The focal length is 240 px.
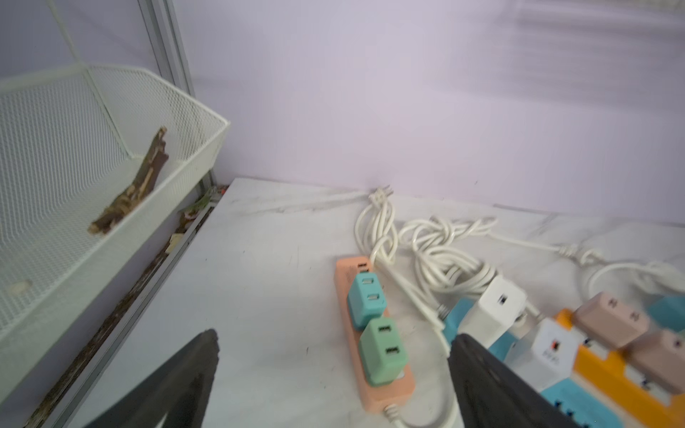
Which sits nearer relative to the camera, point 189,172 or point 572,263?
point 189,172

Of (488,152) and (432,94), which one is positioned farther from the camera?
(488,152)

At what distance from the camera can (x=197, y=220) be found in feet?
1.45

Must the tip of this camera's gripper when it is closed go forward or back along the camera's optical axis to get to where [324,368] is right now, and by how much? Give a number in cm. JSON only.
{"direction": "forward", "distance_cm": 16.7}

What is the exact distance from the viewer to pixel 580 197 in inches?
18.90

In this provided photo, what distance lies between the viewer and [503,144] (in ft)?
1.40

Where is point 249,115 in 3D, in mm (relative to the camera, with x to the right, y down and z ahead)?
(-158, -163, 438)

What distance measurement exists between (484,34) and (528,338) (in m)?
0.37

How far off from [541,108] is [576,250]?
245mm

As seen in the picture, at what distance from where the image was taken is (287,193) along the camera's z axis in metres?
0.49

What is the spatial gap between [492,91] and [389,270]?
0.31 metres

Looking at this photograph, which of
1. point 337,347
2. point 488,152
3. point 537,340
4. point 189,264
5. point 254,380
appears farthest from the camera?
point 488,152

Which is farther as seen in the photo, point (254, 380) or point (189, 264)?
point (189, 264)

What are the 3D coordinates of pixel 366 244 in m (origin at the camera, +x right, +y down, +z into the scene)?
(0.050, 0.052, 0.402)

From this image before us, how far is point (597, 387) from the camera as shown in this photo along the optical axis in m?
0.27

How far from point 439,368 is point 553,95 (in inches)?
16.47

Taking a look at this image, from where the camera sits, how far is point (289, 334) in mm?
287

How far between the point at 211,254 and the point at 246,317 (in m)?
0.12

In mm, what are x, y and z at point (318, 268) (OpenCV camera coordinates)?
(-28, 81, 361)

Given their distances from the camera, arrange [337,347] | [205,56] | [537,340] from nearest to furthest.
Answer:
[537,340] → [337,347] → [205,56]

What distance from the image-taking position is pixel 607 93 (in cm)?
37.1

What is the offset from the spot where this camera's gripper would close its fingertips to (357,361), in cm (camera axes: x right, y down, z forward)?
(2.1, 9.4, 15.0)

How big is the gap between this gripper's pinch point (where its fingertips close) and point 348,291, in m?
0.21

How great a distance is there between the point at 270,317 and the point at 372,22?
1.327 ft

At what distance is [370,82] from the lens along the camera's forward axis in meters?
0.39

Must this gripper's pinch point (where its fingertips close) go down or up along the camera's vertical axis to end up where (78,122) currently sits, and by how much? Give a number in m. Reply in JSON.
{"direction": "up", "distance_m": 0.131}

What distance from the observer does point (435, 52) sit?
1.177ft
